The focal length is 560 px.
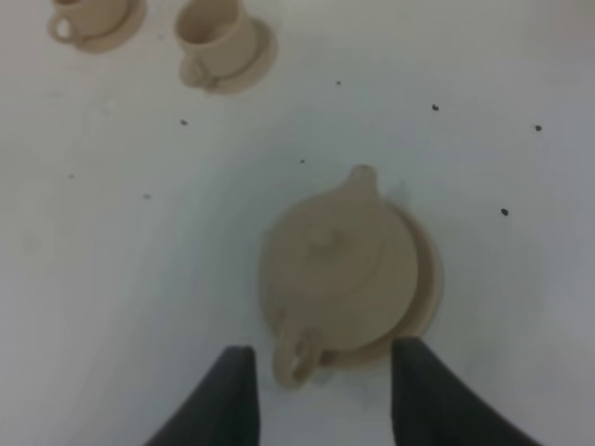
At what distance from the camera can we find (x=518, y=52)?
37.9 cm

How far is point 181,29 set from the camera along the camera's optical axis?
41.2 cm

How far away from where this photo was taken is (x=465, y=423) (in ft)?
0.272

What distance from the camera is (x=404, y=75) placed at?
397 millimetres

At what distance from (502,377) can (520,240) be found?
0.080 m

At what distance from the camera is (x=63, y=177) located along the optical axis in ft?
1.442

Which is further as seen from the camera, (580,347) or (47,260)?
(47,260)

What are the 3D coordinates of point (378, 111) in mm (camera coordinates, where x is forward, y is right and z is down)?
(392, 58, -80)

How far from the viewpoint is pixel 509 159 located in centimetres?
35.1

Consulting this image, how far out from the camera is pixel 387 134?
38.6 centimetres

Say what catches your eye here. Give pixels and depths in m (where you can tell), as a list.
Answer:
- saucer (429,278): 0.330 m
- teapot (339,264)

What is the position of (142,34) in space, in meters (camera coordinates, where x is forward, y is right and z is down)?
(0.493, -0.133, -0.167)

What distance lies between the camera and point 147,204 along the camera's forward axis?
0.410 m

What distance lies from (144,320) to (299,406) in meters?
0.122

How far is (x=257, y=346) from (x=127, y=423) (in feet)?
0.300

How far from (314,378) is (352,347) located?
0.036m

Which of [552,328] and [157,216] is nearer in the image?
[552,328]
